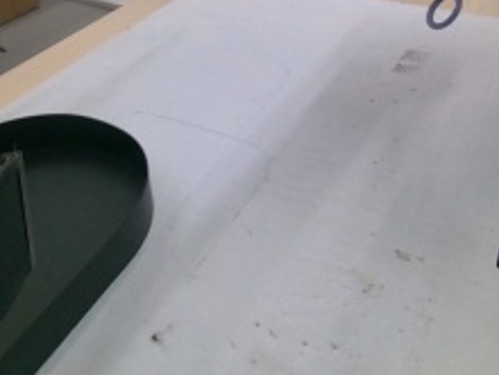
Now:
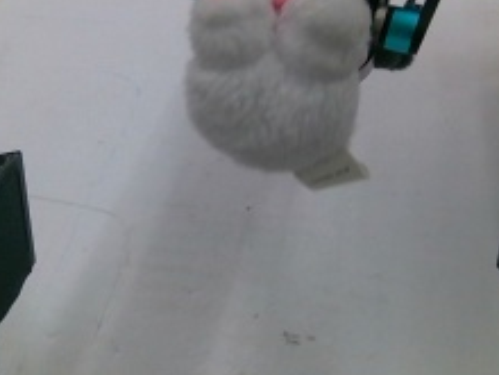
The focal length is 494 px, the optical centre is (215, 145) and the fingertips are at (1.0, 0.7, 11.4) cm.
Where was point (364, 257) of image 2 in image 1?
[479, 213]
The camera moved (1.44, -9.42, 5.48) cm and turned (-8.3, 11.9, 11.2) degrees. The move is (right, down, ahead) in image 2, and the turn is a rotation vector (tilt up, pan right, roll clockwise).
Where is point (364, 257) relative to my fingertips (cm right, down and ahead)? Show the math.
Same point in image 1: (479, 213)
Lens distortion: small
With the camera's turn undone = (479, 213) rotated by (8.3, -11.9, -11.2) degrees = (359, 100)
Parallax in y = 100 - 257 = -157 px
Pixels from centre = 100 - 145 = -45 px
Depth = (focal length * move down - pixels from centre * move ahead) / parallax = (494 * (-9.42) - (-45) * 5.48) / (-157) = (-4653.48 - (-246.6)) / (-157) = -4406.88 / (-157) = 28.1 cm
Right of the camera = (x - centre x) * depth / focal length = (364 - 215) * 28.1 / 494 = 8.5 cm
Down from the camera = (y - centre y) * depth / focal length = (257 - 145) * 28.1 / 494 = 6.4 cm
Offset = (right, down, depth) - fingertips = (8.5, 6.4, 28.1) - (1.0, 0.7, 11.4) = (7.5, 5.7, 16.7) cm
Would closing now pinch that exact spot? no
